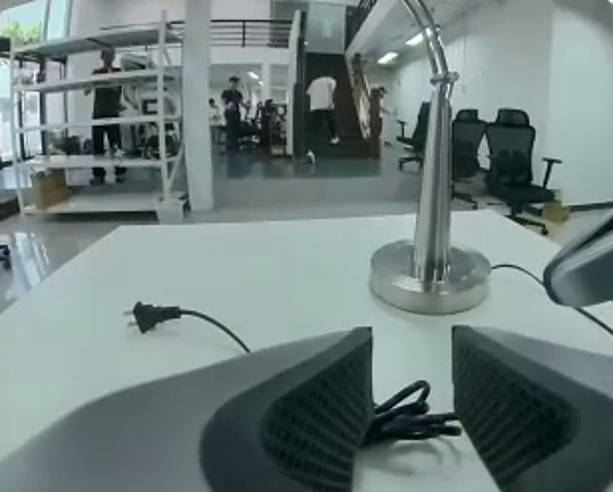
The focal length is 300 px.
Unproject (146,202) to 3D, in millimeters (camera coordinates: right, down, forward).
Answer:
(-1568, -372, 2940)

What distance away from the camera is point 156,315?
30.4cm

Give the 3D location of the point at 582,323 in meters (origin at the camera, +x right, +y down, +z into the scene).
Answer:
(0.273, 0.098, 0.228)

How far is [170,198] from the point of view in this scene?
2.85 m

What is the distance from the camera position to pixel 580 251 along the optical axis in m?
0.11

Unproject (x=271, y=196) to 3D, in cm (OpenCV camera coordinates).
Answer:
(-41.1, -56.3, 354.0)

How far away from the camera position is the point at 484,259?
1.076ft

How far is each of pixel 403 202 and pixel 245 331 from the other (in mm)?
3096

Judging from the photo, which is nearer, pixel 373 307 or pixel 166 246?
pixel 373 307

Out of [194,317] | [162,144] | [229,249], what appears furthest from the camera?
[162,144]

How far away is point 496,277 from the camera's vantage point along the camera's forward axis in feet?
1.11

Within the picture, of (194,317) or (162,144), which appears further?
(162,144)

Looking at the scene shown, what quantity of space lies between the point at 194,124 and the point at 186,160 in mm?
374

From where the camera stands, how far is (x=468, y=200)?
9.548 ft

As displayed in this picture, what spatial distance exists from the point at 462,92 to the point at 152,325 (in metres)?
4.75

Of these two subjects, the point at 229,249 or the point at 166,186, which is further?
the point at 166,186

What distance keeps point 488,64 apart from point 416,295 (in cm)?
420.9

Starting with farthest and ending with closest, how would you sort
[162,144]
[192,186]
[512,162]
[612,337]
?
[192,186]
[162,144]
[512,162]
[612,337]

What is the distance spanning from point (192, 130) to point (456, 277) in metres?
3.26

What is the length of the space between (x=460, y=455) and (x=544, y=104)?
3.43 meters

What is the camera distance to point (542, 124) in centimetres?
228.0

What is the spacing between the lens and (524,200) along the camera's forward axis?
1900 millimetres

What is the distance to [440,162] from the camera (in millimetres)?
286
